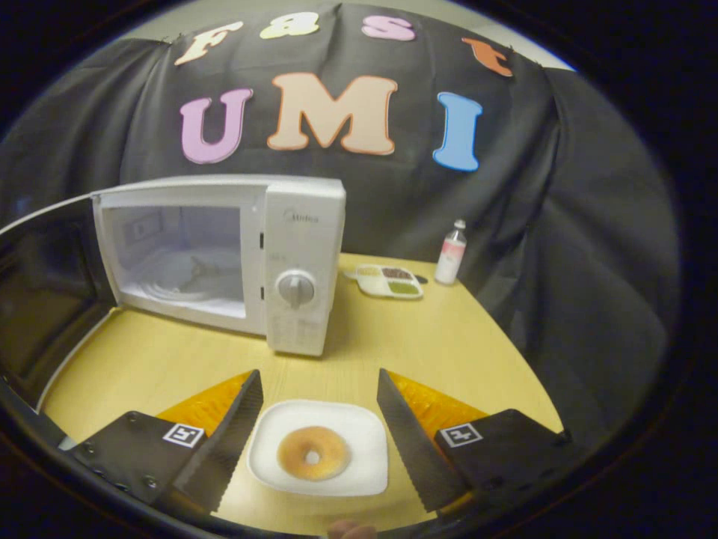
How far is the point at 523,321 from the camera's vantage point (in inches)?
31.90

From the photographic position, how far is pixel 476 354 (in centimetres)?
38.4

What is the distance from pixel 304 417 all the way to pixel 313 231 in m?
0.24

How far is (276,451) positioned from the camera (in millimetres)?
171

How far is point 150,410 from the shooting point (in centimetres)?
15.7

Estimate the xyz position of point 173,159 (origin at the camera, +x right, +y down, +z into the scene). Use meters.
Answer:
(-0.608, -0.438, 0.552)

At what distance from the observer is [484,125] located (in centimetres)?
58.6

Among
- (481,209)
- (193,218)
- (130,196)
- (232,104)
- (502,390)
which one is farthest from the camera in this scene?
(481,209)

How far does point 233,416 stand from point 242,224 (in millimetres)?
249

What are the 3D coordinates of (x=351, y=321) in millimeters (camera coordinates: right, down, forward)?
(-13, 109, 435)

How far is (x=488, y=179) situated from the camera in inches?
26.81

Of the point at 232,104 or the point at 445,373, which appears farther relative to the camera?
the point at 232,104

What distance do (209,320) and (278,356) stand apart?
0.13m

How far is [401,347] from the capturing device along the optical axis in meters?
0.38

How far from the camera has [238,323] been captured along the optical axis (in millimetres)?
327

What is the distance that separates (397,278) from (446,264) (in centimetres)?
15.0

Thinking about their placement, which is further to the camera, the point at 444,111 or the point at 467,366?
the point at 444,111

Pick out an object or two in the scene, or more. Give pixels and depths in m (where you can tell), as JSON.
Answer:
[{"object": "bottle", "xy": [452, 251], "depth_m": 0.609}, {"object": "divided dish", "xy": [391, 281], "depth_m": 0.588}, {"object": "white square plate", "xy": [360, 430], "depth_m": 0.217}, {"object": "doughnut", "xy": [313, 453], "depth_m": 0.173}, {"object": "open door", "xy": [31, 299]}]
